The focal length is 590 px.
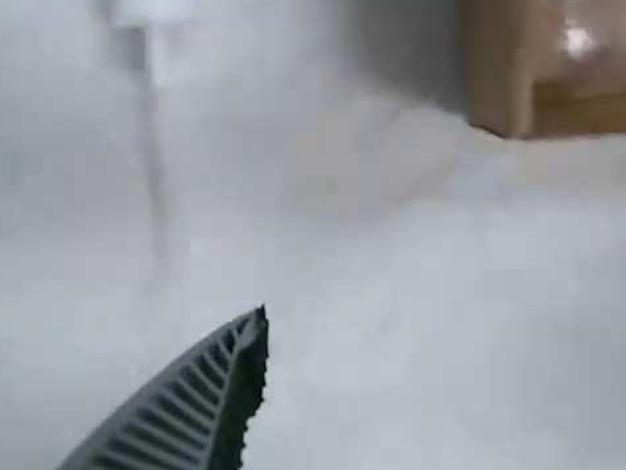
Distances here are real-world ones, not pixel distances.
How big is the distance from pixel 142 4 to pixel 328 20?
5.6cm

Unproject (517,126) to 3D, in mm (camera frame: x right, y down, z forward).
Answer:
(50, -26, 145)

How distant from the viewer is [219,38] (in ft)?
0.592

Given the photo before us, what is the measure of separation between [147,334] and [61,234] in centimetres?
4.4

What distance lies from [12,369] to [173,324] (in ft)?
0.195

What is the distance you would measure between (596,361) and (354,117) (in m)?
0.117

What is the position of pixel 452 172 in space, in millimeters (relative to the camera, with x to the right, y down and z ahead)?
(44, -20, 189)

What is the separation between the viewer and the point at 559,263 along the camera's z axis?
0.194m

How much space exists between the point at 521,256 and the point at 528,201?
0.060ft

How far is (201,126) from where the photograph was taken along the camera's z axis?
18.7cm

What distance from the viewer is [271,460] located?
21.4 centimetres

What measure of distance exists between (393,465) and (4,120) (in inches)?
6.88

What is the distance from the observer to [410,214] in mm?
192

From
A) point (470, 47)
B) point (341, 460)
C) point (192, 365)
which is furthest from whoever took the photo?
point (341, 460)

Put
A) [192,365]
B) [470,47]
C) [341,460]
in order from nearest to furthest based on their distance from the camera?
1. [192,365]
2. [470,47]
3. [341,460]

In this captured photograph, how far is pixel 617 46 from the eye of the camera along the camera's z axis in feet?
0.561

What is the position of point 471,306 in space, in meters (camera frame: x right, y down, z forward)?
(0.053, 0.024, 0.199)

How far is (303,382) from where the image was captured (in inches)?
8.14

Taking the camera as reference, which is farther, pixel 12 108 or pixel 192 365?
pixel 12 108

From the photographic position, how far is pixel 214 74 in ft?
0.600

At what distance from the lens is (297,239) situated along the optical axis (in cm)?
19.5

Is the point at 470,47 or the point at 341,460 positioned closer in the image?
the point at 470,47
